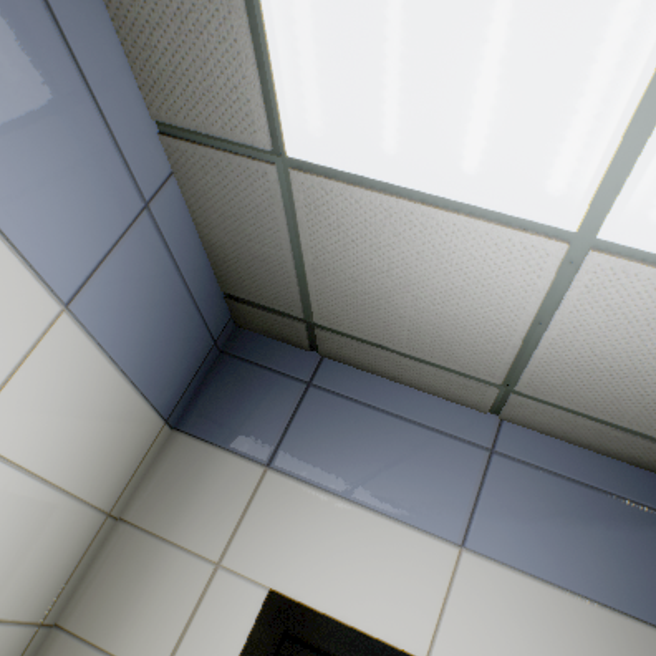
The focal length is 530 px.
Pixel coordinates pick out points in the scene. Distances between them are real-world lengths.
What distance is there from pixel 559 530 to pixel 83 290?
2225 millimetres

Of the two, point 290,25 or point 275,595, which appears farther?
point 275,595

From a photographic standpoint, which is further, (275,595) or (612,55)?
(275,595)

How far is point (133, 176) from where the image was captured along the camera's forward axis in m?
1.95

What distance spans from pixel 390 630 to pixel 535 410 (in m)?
1.18

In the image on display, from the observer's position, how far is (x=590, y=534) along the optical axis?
2311 mm

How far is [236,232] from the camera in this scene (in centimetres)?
230

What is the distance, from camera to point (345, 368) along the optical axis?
9.41 feet

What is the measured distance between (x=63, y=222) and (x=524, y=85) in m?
1.38

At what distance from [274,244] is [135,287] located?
581mm

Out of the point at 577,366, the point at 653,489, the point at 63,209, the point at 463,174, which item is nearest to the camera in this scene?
the point at 463,174

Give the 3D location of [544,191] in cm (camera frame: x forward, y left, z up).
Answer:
(149, -60, 37)

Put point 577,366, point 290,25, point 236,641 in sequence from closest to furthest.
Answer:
point 290,25
point 577,366
point 236,641

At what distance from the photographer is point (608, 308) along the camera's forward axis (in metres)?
1.74

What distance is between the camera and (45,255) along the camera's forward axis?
169 cm

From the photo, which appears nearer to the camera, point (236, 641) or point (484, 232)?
point (484, 232)

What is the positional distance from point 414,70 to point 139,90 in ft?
3.23

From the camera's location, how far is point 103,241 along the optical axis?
1.90 m

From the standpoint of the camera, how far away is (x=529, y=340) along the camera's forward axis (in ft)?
6.78

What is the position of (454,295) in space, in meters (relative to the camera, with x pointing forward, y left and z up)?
(2.02, -0.48, 0.11)

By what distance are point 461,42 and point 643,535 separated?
220cm

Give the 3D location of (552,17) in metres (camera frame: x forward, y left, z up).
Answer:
(1.16, -0.47, 0.65)

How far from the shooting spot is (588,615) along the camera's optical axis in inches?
84.0
